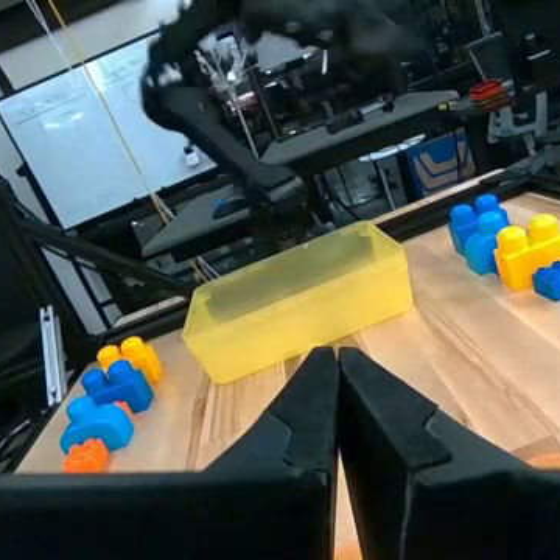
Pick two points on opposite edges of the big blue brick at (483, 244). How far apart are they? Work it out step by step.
Physical size ≈ 7.2 cm
Edge pixels: (478, 274), (490, 210)
Size in pixels = √((490 - 478)² + (274 - 210)²) = 65 px
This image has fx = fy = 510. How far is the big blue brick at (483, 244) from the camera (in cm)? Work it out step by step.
Depth = focal length × physical size / size in pixels = 510 × 7.2 / 65 = 56.5 cm
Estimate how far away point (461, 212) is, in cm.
59.8
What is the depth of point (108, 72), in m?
2.68
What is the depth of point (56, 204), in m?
3.00
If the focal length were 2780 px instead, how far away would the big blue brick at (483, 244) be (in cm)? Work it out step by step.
Depth = focal length × physical size / size in pixels = 2780 × 7.2 / 65 = 307.9 cm
